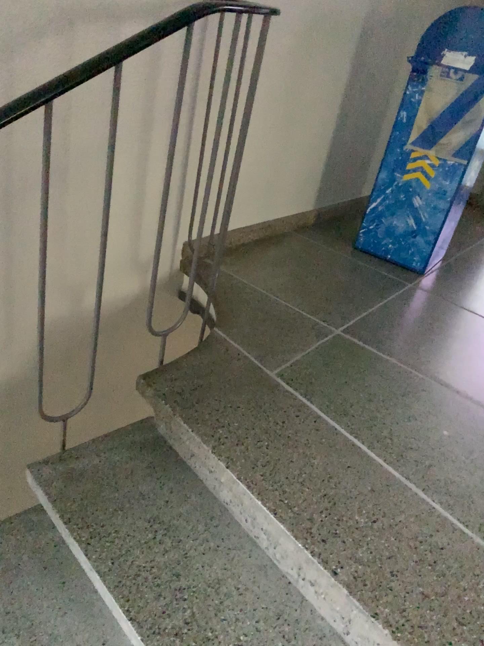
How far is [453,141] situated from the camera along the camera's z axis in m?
2.25

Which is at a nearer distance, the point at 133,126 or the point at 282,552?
the point at 282,552

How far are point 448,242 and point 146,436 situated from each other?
2.04m

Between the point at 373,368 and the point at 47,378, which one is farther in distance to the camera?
the point at 47,378

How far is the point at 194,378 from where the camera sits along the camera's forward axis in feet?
4.93

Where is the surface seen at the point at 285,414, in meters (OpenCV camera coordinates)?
(0.12, 0.26, 1.44)

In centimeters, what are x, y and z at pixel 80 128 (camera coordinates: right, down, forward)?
(-47, -55, 156)

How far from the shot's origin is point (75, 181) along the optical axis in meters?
1.62

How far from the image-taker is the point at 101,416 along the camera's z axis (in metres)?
2.17

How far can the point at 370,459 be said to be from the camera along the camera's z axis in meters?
1.35

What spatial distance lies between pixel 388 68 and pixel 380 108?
0.21m

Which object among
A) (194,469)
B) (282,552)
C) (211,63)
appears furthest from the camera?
(211,63)

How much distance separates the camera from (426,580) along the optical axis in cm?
107

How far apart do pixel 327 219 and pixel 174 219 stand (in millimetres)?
1215

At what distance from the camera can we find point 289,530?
44.1 inches

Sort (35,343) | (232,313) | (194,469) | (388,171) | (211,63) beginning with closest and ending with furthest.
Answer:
(194,469), (211,63), (35,343), (232,313), (388,171)

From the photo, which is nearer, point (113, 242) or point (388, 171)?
point (113, 242)

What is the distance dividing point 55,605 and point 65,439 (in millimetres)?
943

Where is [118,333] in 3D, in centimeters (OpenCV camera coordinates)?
(-48, 7, 211)

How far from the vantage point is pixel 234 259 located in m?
2.27

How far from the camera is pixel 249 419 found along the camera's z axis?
1.40m

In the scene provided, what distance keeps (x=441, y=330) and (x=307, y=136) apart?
110 cm

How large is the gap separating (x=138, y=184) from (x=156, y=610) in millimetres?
1295
